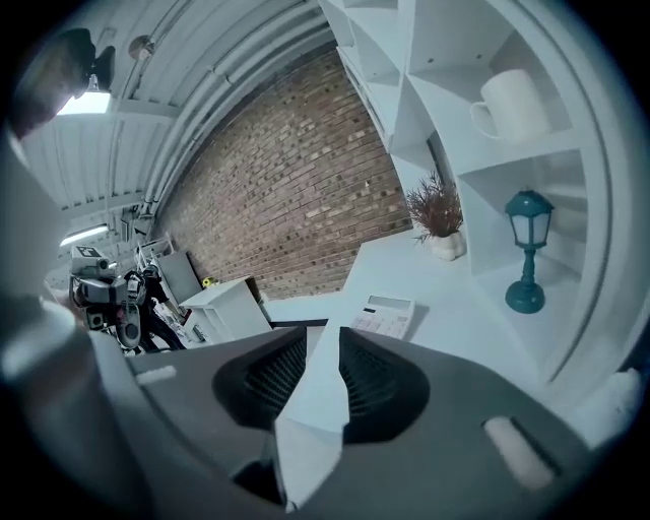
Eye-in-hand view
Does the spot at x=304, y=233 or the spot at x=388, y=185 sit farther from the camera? the spot at x=304, y=233
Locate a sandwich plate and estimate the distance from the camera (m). I don't see any sandwich plate in this image.
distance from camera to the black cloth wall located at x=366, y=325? I'd need a view that shows the black cloth wall, and this one doesn't.
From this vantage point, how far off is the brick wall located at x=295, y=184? about 1.22 m
